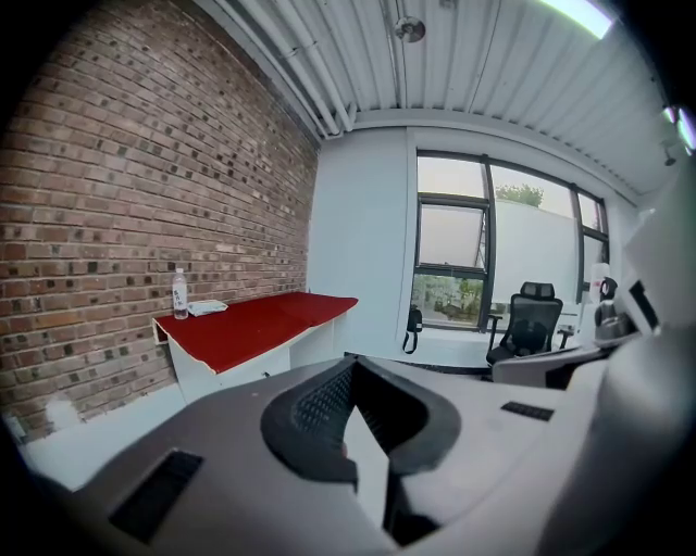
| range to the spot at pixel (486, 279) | 1.56 meters. |
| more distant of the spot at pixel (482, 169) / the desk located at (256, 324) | The spot at pixel (482, 169). |
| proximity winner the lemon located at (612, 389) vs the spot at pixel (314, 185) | Not in view. |
